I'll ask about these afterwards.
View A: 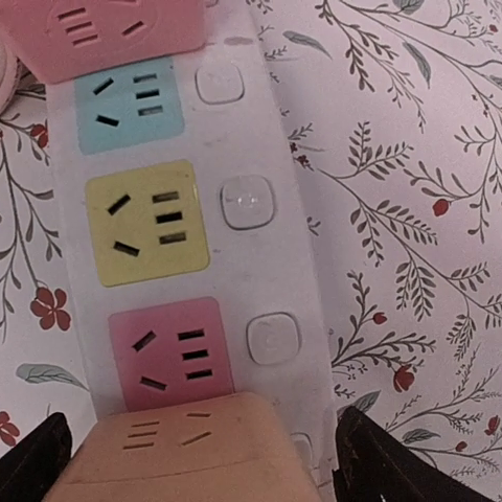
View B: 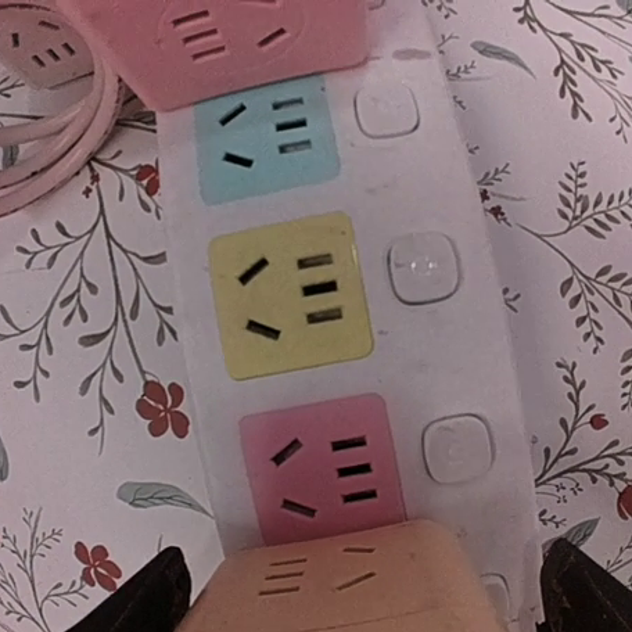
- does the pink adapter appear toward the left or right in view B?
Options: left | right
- left
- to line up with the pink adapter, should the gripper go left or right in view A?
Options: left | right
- left
